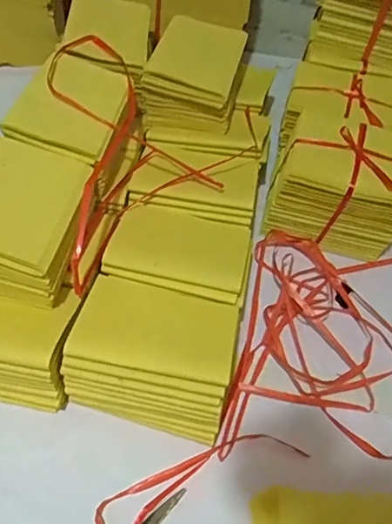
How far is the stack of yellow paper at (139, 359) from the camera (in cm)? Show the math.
Opposite edges: (67, 337), (231, 379)
Actual size ≈ 17.8 cm
Size in the image = √((231 - 67)² + (379 - 337)²) = 169 px
Focal length ≈ 510 px
Depth = focal length · actual size / size in the image = 510 · 17.8 / 169 = 53.7 cm
